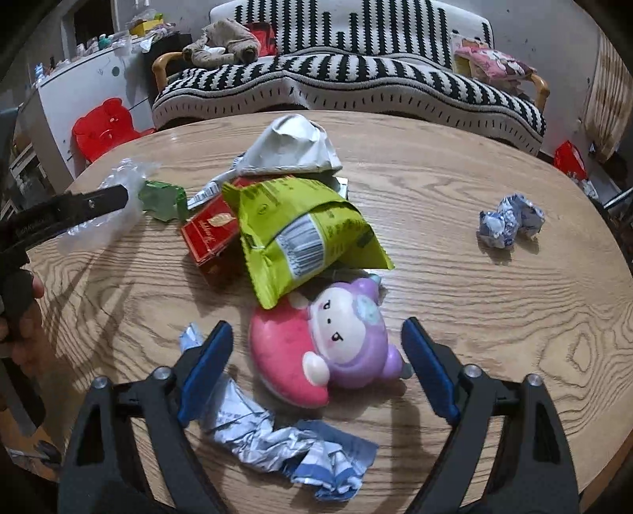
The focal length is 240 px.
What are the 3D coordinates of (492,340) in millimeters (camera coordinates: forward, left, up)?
(125, -118, -55)

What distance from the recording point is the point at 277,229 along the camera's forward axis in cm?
10.7

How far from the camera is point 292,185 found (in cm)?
12.3

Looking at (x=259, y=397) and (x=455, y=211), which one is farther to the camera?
(x=455, y=211)

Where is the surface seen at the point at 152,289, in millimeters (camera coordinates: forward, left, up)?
(157, 130, -24)

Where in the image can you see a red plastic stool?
[107,127]

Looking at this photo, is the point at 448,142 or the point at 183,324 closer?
the point at 183,324

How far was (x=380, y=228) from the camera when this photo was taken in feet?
0.615

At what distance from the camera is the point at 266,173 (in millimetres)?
166

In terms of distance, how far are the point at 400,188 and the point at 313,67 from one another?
2.339 ft

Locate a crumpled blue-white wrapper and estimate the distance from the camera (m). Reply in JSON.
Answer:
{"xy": [285, 439], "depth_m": 0.081}

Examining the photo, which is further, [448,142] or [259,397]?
[448,142]

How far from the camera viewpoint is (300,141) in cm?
16.3

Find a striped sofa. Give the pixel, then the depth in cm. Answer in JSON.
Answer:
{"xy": [356, 79], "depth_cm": 61.9}

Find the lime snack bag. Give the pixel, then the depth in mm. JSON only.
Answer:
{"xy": [301, 225], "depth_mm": 106}

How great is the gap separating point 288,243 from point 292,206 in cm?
2.0

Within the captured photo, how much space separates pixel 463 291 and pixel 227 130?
14.98 inches

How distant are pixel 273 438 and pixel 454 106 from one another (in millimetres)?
919

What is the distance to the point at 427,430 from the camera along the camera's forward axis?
0.321ft

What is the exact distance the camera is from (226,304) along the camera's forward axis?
15.1 centimetres

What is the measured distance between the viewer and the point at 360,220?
119 mm
